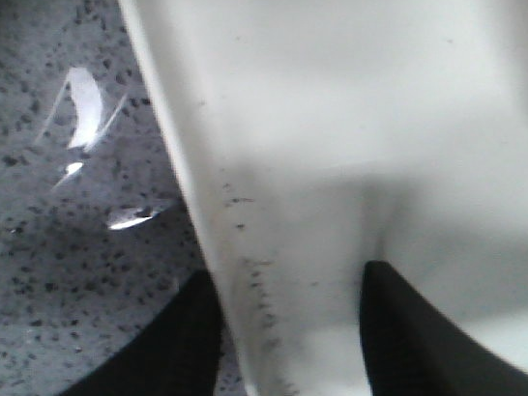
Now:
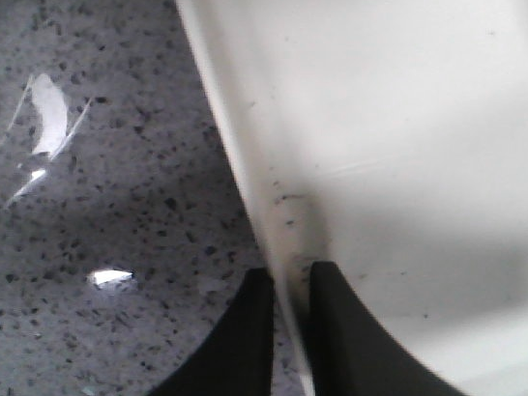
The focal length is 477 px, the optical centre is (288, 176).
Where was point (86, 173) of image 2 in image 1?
[131, 179]
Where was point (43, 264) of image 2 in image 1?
[84, 274]
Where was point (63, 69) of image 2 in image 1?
[107, 67]
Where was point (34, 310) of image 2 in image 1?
[74, 322]
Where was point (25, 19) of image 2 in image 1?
[68, 12]
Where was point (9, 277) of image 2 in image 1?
[48, 286]
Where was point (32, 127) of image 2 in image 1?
[74, 130]
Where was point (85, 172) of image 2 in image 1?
[130, 178]
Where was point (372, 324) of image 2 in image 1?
on the gripper
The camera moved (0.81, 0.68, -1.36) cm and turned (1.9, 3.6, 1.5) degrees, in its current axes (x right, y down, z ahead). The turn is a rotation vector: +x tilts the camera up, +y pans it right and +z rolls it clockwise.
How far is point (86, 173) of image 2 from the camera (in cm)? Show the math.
In image 1: (131, 179)
Lens distortion: small
Without the rotation = (131, 179) rotated by (-1.9, -3.6, -1.5) degrees = (97, 200)
Shift in y = 200 - 173 = 27 px
Pixels from centre = 200 - 176 = 24 px
Depth = (focal length × move down - pixels from centre × move ahead) / shift = (477 × 0.68 - 24 × (-1.36)) / 27 = (324.36 - (-32.64)) / 27 = 357 / 27 = 13.2 cm
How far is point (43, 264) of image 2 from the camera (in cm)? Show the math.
In image 1: (84, 274)
Lens distortion: small
Without the rotation = (84, 274) rotated by (-1.9, -3.6, -1.5) degrees = (49, 300)
Shift in y = 300 - 264 = 36 px
Pixels from centre = 300 - 176 = 124 px
Depth = (focal length × move down - pixels from centre × move ahead) / shift = (477 × 0.68 - 124 × (-1.36)) / 36 = (324.36 - (-168.64)) / 36 = 493 / 36 = 13.7 cm
